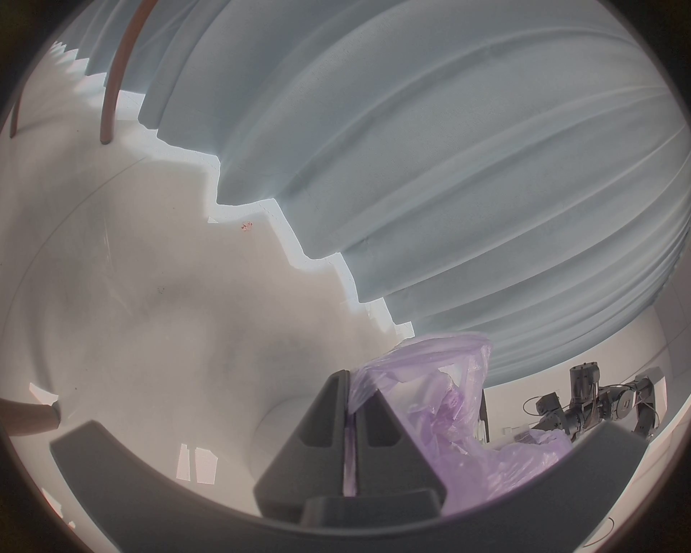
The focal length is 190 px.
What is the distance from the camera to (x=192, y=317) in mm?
208

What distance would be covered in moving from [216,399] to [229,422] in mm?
37

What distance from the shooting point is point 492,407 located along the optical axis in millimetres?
1538

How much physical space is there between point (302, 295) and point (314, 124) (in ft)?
1.021

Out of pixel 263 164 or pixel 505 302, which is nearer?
pixel 263 164

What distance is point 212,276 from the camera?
0.827 ft

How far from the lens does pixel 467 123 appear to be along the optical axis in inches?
7.67

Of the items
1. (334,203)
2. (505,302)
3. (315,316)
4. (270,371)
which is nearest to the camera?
(270,371)

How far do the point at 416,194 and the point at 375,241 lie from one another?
0.627 ft

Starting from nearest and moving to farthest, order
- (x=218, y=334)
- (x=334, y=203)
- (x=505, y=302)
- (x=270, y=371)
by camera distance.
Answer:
(x=218, y=334), (x=270, y=371), (x=334, y=203), (x=505, y=302)

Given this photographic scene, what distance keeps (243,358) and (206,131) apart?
404 mm

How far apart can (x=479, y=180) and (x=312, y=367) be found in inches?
19.84

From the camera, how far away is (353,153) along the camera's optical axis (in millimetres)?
289

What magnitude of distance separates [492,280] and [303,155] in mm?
522

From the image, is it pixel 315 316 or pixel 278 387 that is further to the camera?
pixel 315 316

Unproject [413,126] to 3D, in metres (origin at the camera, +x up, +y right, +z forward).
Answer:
(0.238, 0.107, 0.233)

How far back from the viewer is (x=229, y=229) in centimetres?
30.4

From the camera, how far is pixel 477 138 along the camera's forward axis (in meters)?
0.197

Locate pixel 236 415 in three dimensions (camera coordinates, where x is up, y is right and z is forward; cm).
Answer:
(-19.1, -15.0, 19.6)

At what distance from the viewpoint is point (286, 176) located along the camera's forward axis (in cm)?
33.0

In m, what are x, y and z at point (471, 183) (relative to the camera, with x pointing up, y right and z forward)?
(0.197, 0.264, 0.320)

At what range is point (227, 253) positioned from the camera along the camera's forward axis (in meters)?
0.287

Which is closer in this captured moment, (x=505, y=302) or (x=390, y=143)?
(x=390, y=143)
